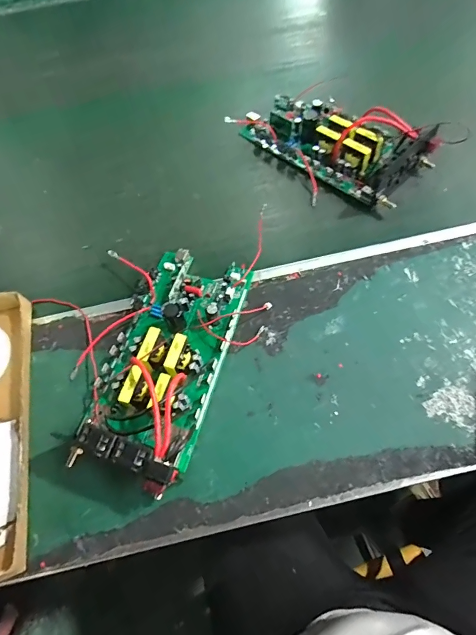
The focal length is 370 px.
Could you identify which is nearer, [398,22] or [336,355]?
[336,355]

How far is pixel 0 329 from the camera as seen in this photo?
0.468m

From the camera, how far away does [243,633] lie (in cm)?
49.8

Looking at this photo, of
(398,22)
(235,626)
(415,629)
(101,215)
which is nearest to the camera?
(415,629)

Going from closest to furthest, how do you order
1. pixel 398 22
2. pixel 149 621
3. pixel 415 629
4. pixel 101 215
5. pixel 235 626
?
pixel 415 629 → pixel 235 626 → pixel 101 215 → pixel 149 621 → pixel 398 22

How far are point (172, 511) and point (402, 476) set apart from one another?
242 mm

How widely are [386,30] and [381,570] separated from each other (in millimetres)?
1664

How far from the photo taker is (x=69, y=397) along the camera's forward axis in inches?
17.28

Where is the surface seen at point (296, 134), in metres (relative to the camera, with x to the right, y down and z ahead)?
(0.095, -0.297, 0.605)

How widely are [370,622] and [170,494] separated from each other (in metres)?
0.256

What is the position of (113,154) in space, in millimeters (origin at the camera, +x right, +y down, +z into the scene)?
(-264, -345, 789)

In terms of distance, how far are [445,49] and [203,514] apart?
55.01 inches

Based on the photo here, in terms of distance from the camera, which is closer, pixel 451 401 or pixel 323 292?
pixel 451 401

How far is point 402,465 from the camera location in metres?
0.393

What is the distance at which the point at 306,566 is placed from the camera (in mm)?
514

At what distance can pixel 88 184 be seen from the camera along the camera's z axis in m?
0.807

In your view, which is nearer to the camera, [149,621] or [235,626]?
[235,626]

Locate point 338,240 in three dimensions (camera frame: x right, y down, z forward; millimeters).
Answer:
(150, -115, 559)

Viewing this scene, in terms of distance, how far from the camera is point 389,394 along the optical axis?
1.390 ft

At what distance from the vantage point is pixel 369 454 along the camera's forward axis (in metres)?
0.399

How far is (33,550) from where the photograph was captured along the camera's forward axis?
0.380m

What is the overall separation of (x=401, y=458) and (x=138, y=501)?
0.924ft

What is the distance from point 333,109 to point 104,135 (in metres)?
0.468
